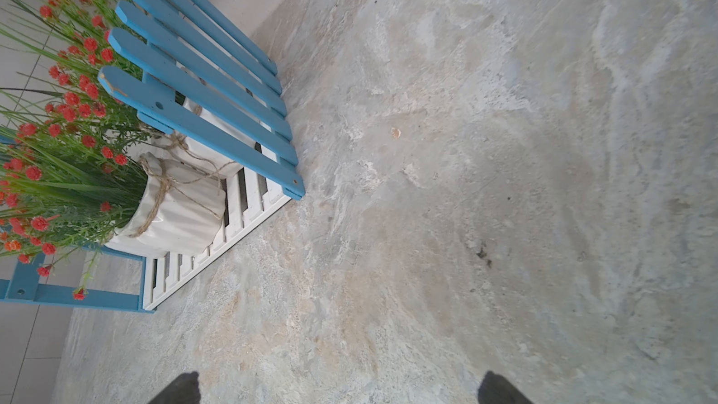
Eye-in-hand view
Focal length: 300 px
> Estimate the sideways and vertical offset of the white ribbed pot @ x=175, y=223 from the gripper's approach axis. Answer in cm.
Shift 16.9 cm to the left and 5.9 cm down.
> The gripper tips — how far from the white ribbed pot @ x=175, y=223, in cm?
Estimated at 27.4 cm.
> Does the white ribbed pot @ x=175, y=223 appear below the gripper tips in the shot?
No.
